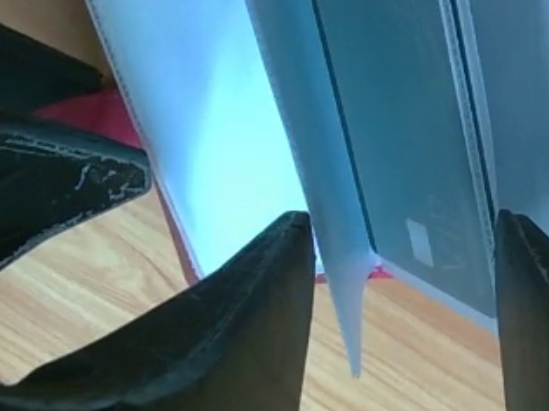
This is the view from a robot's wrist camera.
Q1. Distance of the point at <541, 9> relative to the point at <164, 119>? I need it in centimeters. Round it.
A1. 10 cm.

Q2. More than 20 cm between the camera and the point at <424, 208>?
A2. No.

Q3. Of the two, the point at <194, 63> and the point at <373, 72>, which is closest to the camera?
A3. The point at <373, 72>.

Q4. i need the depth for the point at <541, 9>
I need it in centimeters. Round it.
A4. 14 cm.

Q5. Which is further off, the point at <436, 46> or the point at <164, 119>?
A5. The point at <164, 119>.

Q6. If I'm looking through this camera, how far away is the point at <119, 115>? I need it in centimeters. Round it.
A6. 22 cm.

